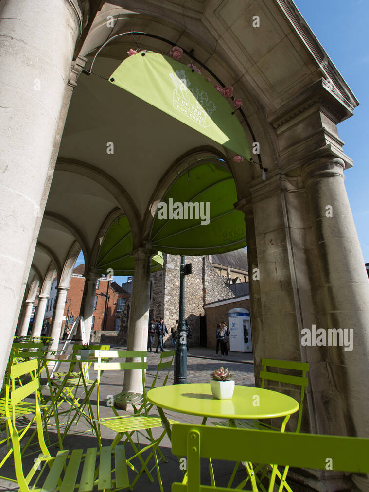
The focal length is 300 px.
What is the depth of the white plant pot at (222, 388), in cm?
220.1
